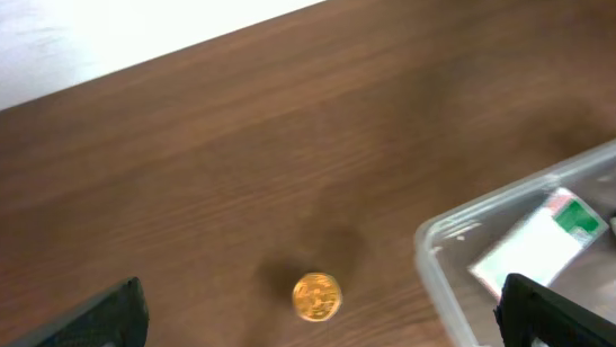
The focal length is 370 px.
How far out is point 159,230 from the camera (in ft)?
1.362

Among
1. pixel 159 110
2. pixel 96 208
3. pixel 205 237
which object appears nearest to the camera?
pixel 205 237

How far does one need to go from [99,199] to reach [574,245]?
503 millimetres

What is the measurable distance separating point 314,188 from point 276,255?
83 millimetres

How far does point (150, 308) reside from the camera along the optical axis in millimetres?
386

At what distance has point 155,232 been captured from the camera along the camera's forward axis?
0.415m

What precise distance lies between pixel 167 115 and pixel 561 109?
47.3 cm

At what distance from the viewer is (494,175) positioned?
0.387 meters

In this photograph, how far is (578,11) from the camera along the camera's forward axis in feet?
1.459

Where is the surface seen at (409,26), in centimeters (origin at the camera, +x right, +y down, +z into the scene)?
(13.3, -19.3, 47.0)

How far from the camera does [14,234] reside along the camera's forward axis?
17.18 inches

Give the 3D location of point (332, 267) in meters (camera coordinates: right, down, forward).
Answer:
(0.026, 0.096, 0.377)

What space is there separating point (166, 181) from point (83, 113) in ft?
0.531

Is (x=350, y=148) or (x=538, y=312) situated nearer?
(x=538, y=312)

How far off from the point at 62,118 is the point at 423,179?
18.19 inches

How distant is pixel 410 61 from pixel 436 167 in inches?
5.68

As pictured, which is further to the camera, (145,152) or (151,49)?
(151,49)

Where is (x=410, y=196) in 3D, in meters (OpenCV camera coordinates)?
(0.111, 0.025, 0.391)

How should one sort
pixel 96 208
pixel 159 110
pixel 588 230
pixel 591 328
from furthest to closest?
pixel 159 110, pixel 96 208, pixel 588 230, pixel 591 328

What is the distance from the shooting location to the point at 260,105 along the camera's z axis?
45.6cm

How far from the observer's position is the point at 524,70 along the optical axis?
42.6 cm

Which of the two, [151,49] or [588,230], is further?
[151,49]

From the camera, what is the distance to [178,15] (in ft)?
1.502
